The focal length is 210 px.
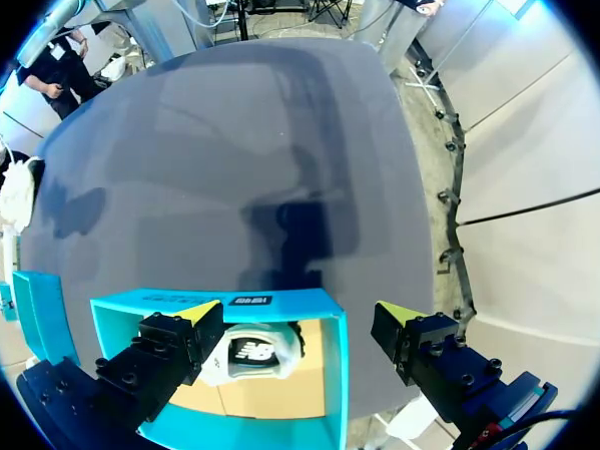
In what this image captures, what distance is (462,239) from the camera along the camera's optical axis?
3.385ft

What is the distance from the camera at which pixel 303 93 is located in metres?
0.398

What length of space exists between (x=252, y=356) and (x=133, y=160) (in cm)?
47.0

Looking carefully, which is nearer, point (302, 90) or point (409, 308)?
point (409, 308)

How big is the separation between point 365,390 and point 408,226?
0.352 m

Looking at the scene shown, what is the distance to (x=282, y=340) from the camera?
0.803ft

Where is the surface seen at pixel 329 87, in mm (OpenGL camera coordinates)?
(66, 310, -404)

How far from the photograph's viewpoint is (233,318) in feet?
0.666

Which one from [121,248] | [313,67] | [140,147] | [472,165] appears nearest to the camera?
[121,248]

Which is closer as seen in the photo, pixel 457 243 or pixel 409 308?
pixel 409 308

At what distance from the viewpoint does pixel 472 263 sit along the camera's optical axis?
971 mm

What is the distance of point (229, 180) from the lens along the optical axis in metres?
0.364

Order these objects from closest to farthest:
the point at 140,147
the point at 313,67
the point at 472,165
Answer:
the point at 140,147 < the point at 313,67 < the point at 472,165

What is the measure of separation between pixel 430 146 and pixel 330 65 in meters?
1.222

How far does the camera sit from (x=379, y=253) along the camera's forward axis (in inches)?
14.30

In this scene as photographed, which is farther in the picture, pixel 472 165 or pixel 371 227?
pixel 472 165

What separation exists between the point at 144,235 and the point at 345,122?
1.533 feet

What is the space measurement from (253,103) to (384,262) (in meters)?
0.410

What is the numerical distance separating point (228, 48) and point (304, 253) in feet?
1.891

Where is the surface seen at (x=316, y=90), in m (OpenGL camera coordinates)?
(0.035, 0.297, -0.401)

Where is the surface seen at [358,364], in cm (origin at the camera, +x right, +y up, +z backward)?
(11.2, -26.8, -33.4)

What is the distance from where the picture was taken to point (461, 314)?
42.70 inches

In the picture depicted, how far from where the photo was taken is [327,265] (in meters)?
0.355
